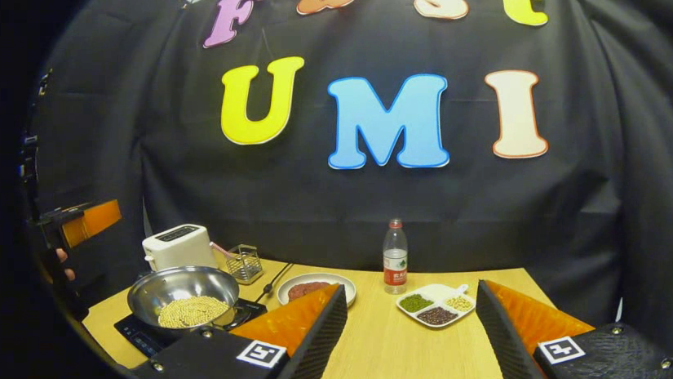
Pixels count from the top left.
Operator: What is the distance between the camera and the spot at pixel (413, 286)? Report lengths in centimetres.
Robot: 65 centimetres
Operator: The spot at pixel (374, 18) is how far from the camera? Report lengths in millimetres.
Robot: 665 millimetres
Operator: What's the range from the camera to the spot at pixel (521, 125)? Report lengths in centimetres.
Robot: 56 centimetres
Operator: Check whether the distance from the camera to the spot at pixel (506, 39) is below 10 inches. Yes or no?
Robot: no
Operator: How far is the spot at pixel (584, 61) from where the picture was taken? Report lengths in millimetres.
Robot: 417 millimetres
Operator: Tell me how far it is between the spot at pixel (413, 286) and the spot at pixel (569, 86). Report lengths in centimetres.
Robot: 81 centimetres
